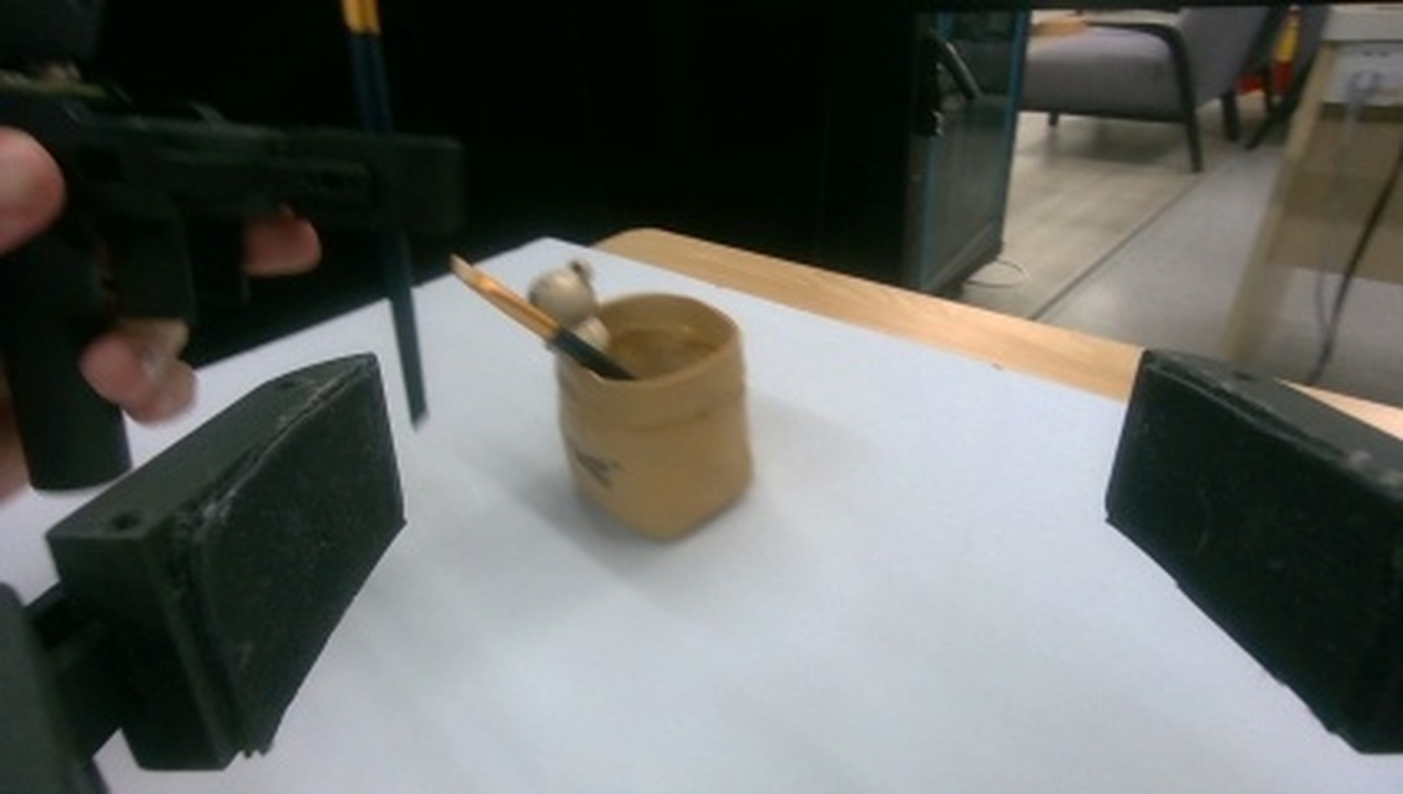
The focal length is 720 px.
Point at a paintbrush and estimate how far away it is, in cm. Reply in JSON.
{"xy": [488, 289], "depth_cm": 23.2}
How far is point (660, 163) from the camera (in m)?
1.50
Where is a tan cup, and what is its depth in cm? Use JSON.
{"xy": [656, 431], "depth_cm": 26.2}
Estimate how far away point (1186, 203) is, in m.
2.54
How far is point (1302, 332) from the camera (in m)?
1.69
